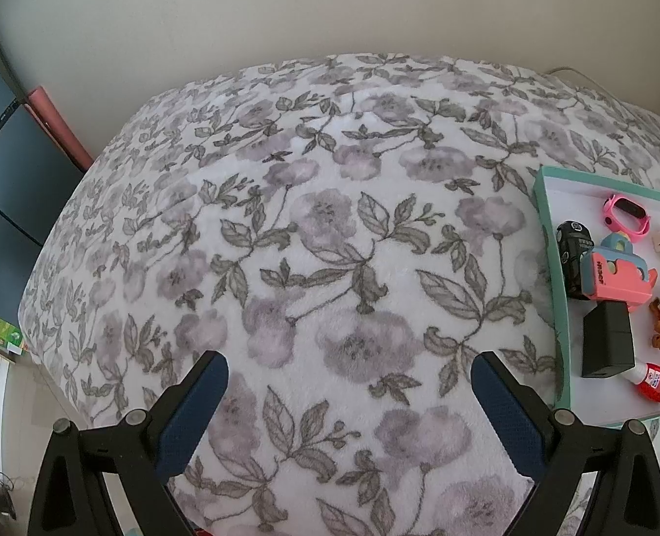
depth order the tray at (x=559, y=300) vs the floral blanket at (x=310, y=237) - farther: floral blanket
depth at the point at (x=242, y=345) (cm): 24
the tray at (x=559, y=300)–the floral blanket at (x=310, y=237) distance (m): 0.22
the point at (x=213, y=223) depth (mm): 321
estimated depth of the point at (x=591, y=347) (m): 0.16
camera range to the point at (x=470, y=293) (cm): 22
